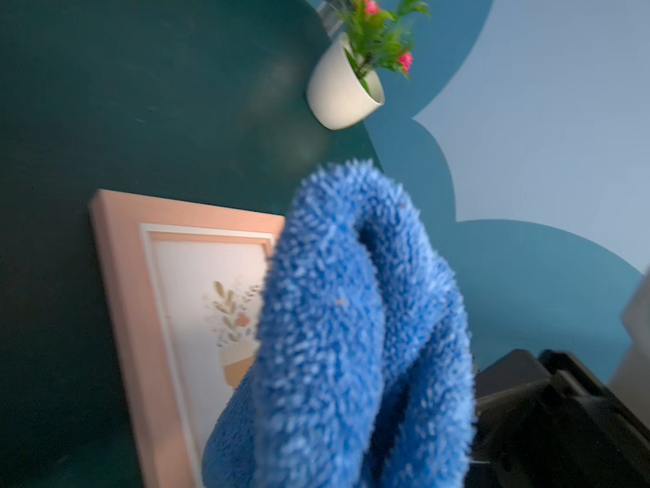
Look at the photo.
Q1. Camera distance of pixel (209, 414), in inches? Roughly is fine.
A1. 8 in

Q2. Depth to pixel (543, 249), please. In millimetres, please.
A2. 438 mm

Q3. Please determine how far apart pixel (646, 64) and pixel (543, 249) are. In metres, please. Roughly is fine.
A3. 0.25 m

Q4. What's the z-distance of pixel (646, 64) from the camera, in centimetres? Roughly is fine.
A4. 35 cm

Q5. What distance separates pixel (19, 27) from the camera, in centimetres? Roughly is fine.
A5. 20 cm

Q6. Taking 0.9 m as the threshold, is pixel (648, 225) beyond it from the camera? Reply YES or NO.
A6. NO

